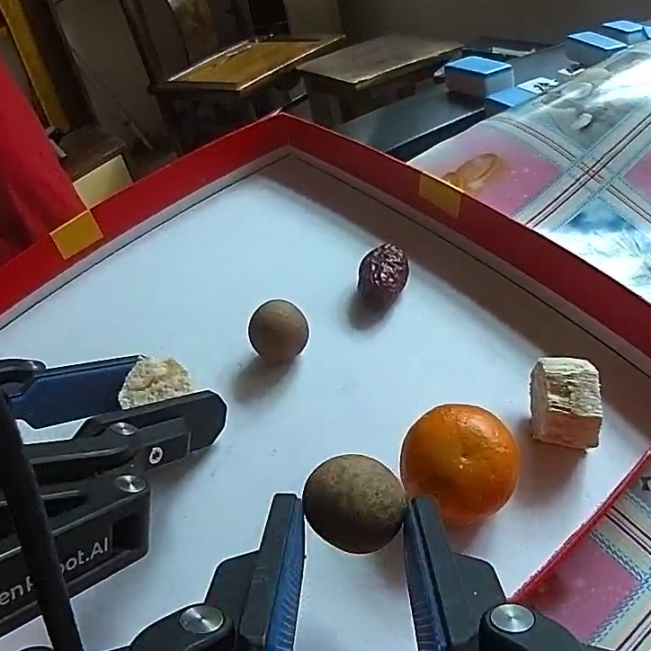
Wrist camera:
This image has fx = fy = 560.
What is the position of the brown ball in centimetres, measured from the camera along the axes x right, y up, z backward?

[0.2, -2.8, -11.7]

